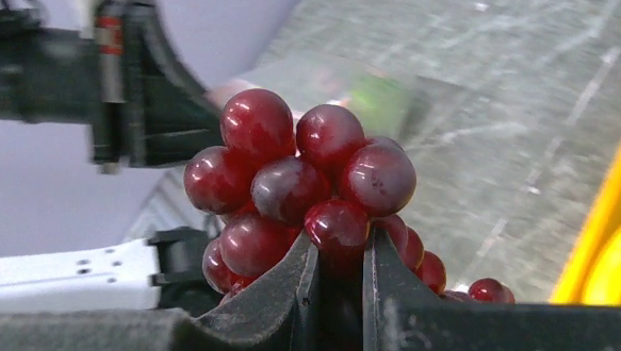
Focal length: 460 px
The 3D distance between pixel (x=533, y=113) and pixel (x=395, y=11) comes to 0.270 metres.
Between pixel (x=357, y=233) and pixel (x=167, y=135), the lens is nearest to pixel (x=357, y=233).
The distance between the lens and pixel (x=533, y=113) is 0.477 metres.
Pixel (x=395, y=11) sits 0.651 metres from the camera.
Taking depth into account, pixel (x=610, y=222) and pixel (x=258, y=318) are 0.377 metres apart.
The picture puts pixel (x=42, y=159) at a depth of 0.698 metres.
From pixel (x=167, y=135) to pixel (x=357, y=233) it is 0.228 metres.
